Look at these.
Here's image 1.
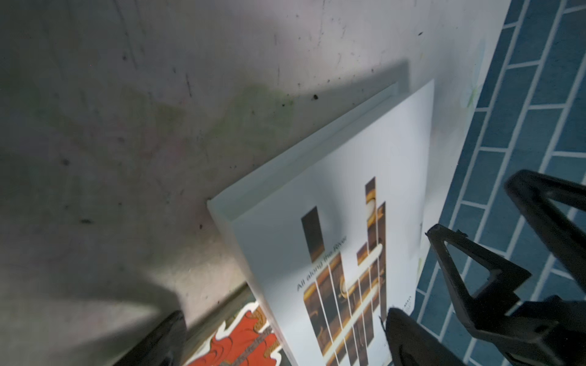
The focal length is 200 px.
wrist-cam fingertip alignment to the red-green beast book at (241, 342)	left: 0.026m, down: 0.036m
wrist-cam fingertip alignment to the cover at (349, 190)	right: 0.033m, up: 0.042m
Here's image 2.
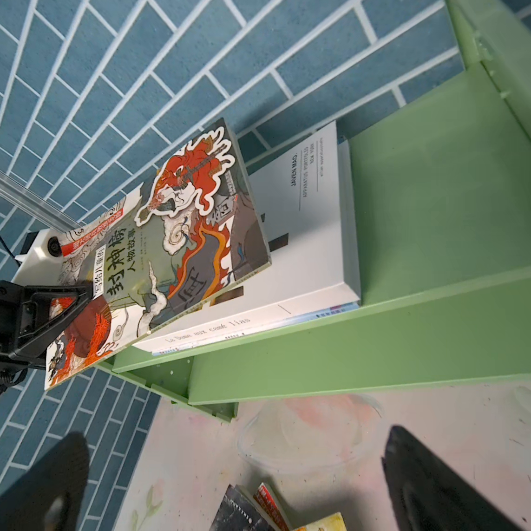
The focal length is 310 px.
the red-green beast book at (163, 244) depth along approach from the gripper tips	0.174m
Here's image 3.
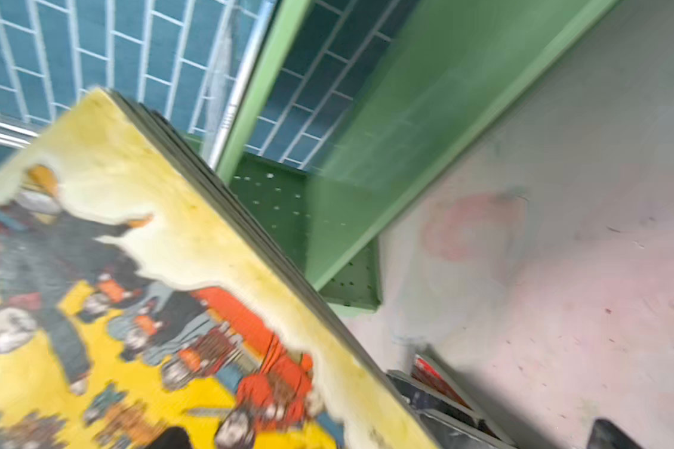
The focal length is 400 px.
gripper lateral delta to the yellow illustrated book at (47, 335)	left: 0.116m
